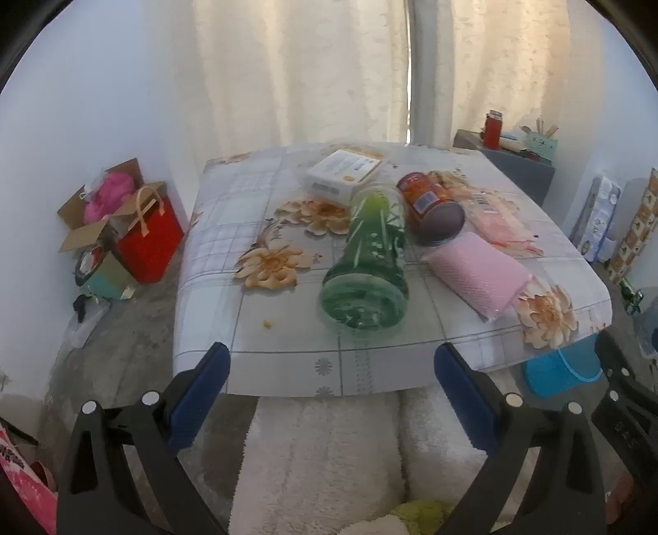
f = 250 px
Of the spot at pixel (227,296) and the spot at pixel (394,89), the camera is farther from the spot at pixel (394,89).
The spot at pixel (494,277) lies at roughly 230mm from the camera.
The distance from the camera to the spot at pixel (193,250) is 316mm.
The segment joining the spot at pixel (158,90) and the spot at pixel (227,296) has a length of 1122mm.
